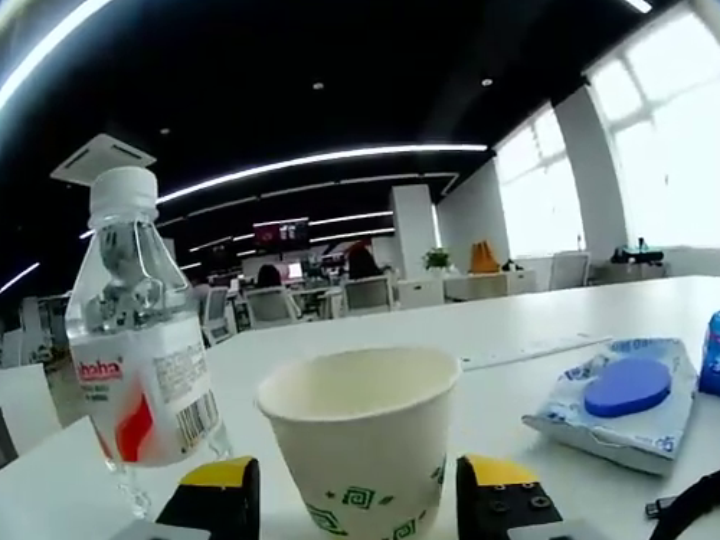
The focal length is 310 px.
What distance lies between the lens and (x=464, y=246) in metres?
5.695

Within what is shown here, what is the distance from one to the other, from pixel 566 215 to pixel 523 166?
1.172 meters

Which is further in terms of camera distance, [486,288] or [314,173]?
[314,173]

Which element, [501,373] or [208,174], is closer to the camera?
[501,373]

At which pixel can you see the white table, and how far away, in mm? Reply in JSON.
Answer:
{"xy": [558, 350], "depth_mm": 320}

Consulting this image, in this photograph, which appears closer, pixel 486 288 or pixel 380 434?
pixel 380 434

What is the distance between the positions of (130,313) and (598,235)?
352.9 centimetres

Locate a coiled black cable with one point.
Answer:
[716,509]

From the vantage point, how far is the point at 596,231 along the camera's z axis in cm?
250.1

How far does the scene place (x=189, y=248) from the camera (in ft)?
16.820

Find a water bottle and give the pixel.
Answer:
(140,344)

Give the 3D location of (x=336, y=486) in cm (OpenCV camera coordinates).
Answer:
(-0.8, 6.2, 7.3)

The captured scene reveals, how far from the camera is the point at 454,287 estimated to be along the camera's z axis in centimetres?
337.1

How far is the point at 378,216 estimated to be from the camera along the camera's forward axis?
19.089 ft

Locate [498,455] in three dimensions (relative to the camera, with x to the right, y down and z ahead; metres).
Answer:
(0.087, 0.112, 0.150)

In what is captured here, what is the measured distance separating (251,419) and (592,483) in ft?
0.942

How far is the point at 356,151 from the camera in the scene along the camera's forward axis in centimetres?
411.0

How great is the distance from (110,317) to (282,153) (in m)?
4.409

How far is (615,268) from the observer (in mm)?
1951

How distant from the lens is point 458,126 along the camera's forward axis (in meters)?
3.848
